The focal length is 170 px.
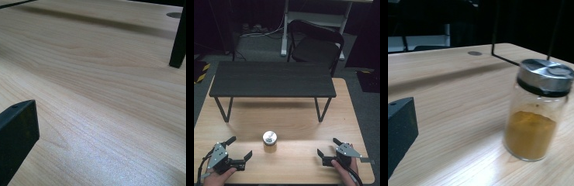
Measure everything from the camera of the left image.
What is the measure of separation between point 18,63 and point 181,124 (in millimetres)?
260

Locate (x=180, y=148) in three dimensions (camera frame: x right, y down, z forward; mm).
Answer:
(82, 52, 153)

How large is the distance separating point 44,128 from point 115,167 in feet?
0.271

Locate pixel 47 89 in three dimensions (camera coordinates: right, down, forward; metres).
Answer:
(-0.060, -0.005, 0.230)

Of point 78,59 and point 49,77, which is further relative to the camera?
point 78,59

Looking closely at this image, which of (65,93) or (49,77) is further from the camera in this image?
(49,77)

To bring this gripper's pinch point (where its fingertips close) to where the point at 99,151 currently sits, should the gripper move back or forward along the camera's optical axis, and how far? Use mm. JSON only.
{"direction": "forward", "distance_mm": 43}

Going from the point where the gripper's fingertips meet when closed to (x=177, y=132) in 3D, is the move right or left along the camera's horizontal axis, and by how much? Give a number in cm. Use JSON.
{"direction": "right", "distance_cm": 7.1}

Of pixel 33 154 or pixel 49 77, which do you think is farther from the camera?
pixel 49 77

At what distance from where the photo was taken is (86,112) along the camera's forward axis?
19.5 centimetres

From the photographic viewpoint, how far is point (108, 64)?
0.277 metres

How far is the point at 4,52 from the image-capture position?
324 mm

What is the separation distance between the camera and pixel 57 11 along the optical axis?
1.779 ft

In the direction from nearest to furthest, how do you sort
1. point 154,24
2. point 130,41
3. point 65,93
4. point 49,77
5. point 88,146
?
1. point 88,146
2. point 65,93
3. point 49,77
4. point 130,41
5. point 154,24

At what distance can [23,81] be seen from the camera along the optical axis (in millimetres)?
246

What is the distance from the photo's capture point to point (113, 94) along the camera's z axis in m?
0.217

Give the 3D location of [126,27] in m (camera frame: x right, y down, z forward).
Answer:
(0.085, -0.164, 0.416)

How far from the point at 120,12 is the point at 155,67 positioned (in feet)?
1.106

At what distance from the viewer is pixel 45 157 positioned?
0.501 feet

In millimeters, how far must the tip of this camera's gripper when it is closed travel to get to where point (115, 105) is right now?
91

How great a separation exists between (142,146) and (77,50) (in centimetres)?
22.3

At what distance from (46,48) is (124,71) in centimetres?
16.3

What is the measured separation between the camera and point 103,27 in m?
0.419

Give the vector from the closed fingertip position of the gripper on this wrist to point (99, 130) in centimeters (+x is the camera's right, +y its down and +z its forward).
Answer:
(-0.9, 3.2, 6.1)

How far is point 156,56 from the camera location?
29.6cm

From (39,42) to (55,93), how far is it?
7.17 inches

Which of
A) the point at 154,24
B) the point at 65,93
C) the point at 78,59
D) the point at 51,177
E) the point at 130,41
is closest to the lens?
the point at 51,177
